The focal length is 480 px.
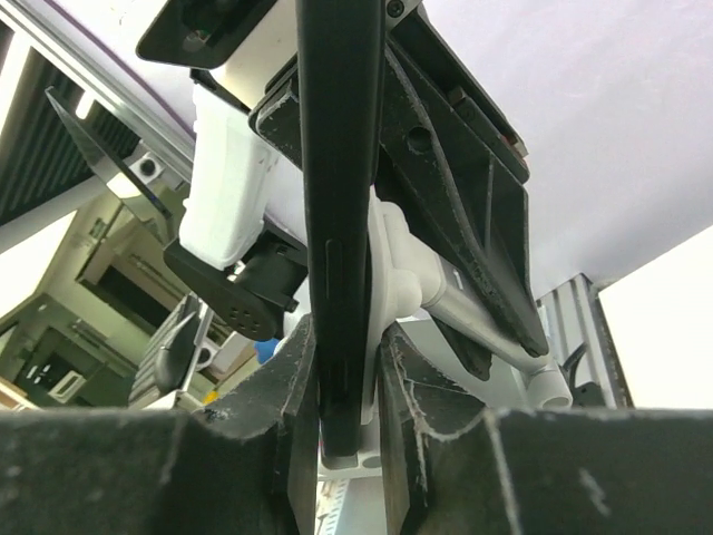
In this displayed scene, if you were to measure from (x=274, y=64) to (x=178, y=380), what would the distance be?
0.46 metres

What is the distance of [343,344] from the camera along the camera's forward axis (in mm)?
114

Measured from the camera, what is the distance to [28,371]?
4.73m

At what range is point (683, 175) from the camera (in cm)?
59.6

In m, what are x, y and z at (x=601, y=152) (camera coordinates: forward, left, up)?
(0.604, -0.308, 0.145)

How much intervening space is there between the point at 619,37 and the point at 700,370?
365 mm

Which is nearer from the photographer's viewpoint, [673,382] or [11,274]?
[673,382]

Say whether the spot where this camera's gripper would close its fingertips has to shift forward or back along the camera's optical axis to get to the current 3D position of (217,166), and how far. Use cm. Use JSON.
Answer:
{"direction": "forward", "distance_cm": 20.8}

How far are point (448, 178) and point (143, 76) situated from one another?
0.69 m

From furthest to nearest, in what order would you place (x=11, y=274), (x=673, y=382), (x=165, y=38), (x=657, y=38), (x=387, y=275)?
(x=11, y=274), (x=657, y=38), (x=673, y=382), (x=165, y=38), (x=387, y=275)

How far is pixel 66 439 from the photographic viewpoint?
1.31 inches

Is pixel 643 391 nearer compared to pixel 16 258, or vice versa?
pixel 643 391

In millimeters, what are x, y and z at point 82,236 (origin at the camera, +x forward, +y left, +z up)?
(4888, 2791, 313)

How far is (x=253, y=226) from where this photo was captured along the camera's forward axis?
420 mm

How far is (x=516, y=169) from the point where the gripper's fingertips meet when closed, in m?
0.10

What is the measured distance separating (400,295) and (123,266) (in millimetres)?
5419

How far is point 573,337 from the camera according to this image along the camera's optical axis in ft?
2.02

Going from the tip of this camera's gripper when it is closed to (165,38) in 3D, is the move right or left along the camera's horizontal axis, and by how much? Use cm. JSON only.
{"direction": "left", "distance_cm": 6.0}

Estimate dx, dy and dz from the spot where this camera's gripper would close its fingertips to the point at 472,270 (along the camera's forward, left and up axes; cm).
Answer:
(1.3, -4.1, 1.6)

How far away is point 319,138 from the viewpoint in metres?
0.09

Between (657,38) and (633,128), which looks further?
(633,128)

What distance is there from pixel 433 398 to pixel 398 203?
0.305ft

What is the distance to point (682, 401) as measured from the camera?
1.439ft

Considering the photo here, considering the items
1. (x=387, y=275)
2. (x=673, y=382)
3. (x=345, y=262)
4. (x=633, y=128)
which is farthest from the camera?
(x=633, y=128)

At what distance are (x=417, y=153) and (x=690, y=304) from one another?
1.594ft

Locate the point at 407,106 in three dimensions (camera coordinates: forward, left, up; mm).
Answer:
(157, -16, 52)

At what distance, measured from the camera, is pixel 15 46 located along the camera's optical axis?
2.69 meters
